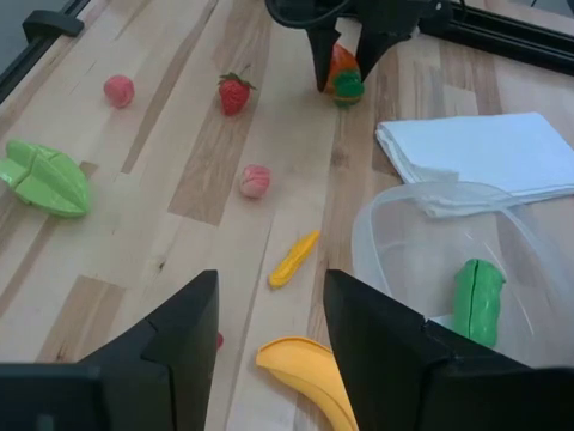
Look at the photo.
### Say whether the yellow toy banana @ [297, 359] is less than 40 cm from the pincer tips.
Yes.

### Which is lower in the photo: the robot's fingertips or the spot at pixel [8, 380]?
The spot at pixel [8, 380].

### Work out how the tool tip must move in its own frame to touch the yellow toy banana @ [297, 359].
3.1 cm right, 12.1 cm down, 11.3 cm forward.

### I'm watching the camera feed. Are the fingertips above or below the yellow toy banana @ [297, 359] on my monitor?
Above.

